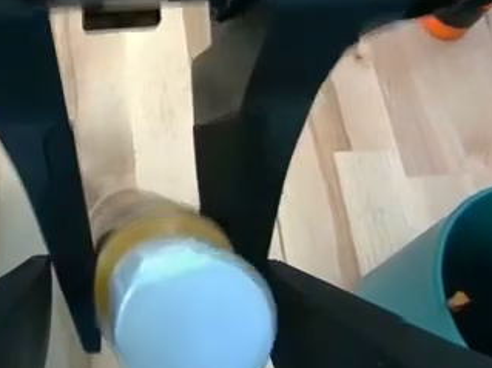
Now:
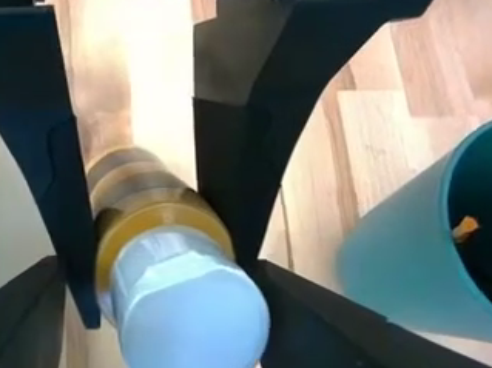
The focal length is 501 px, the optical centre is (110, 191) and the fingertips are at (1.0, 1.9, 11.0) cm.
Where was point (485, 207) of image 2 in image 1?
[477, 274]
